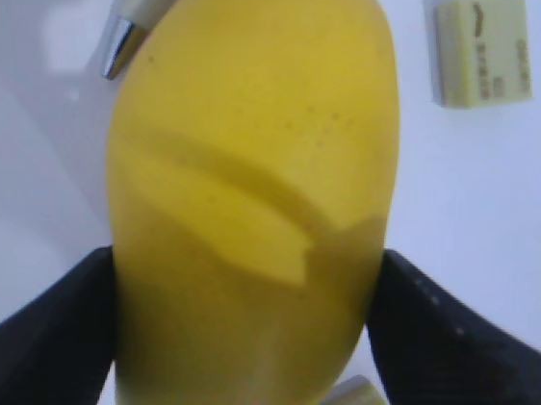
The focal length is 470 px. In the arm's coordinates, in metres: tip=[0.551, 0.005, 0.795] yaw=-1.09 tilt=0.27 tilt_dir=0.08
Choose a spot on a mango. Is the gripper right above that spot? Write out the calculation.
Mango: at (251, 164)
Spot straight below the gripper: (242, 281)
Offset right in the picture ≈ -0.003 m
Offset up in the picture ≈ 0.034 m
Picture right, in the arm's axes = (cos(yaw), sin(yaw)) = (cos(-1.09), sin(-1.09)) = (0.462, -0.887)
Picture up, in the arm's axes = (-sin(yaw), cos(yaw)) = (0.887, 0.462)
Move = offset right × picture right + offset up × picture up = -0.003 × (0.462, -0.887) + 0.034 × (0.887, 0.462) = (0.029, 0.018) m
Target = tip + move = (0.551, 0.005) + (0.029, 0.018) = (0.580, 0.023) m
Length of the move = √(0.029² + 0.018²) = 0.034 m
Lined up (within 0.02 m)? 0.034 ≥ 0.02, so no
